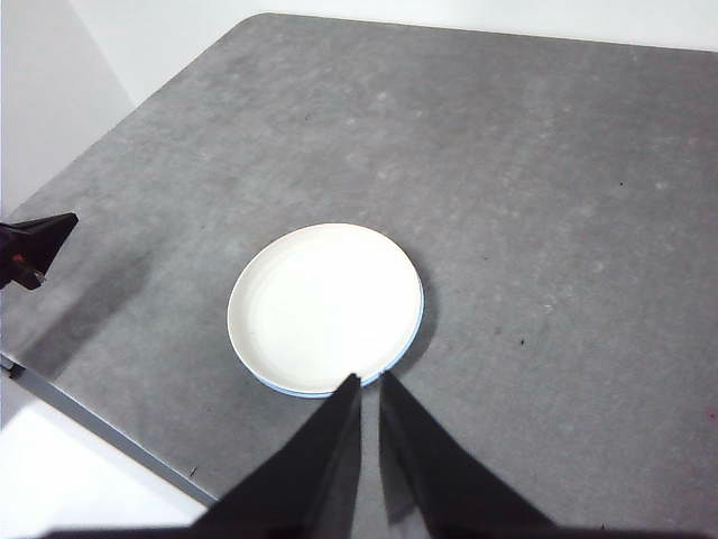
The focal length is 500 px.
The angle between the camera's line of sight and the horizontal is 50°.
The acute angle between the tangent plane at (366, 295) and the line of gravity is 86°.
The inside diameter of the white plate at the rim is 20 centimeters.
